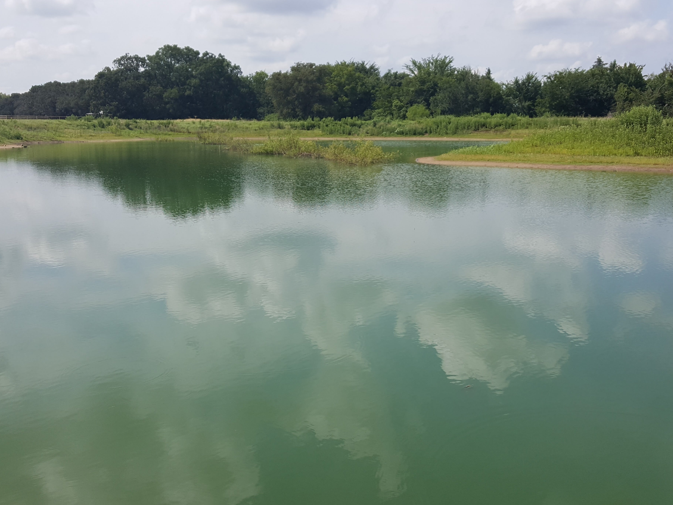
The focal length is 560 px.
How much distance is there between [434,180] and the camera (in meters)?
21.1

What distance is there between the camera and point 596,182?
19.5 meters

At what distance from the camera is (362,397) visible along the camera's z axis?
5.55 m

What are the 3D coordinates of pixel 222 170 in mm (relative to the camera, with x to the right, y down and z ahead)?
(-5163, -3698, 25331)

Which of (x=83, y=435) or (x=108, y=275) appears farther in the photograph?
(x=108, y=275)

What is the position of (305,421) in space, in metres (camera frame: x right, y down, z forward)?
(-0.29, 1.56, 5.15)

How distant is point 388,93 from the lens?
67671mm

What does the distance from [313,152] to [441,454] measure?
28434 mm

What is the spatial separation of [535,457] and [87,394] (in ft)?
14.2

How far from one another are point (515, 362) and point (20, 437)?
501 centimetres

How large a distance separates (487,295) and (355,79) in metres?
65.2

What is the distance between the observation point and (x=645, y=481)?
4328 millimetres

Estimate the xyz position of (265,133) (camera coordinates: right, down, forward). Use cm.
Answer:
(-677, -1127, 5334)

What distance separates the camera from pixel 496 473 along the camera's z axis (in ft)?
14.6

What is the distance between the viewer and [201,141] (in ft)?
152

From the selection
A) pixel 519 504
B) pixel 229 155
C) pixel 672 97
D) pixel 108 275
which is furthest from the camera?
pixel 672 97

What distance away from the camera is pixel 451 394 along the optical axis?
5.59 meters

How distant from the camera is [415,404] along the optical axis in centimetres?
542

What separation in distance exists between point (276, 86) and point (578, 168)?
167 ft

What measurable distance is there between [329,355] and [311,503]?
7.90ft

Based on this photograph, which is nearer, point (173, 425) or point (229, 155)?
point (173, 425)

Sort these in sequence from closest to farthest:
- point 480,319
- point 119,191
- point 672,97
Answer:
1. point 480,319
2. point 119,191
3. point 672,97

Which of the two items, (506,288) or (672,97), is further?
(672,97)
